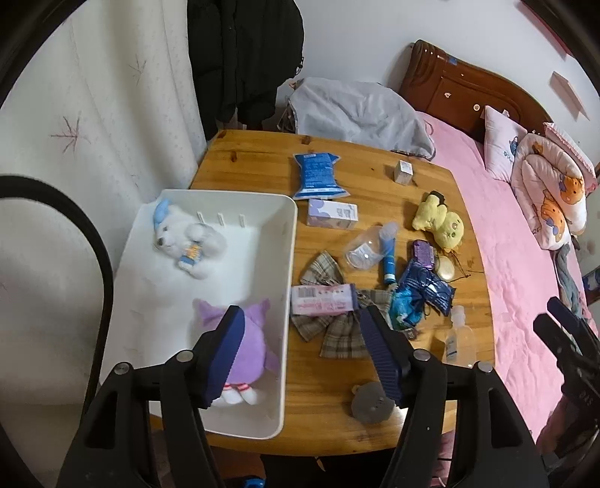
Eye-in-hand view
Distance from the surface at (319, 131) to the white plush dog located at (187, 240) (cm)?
About 58.3 cm.
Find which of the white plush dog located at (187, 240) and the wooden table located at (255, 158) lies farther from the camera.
The wooden table.
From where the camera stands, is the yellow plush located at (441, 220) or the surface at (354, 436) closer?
The surface at (354, 436).
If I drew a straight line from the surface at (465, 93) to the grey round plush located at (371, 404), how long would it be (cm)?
About 125.6 cm.
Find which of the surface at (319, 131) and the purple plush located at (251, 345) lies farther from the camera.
The surface at (319, 131).
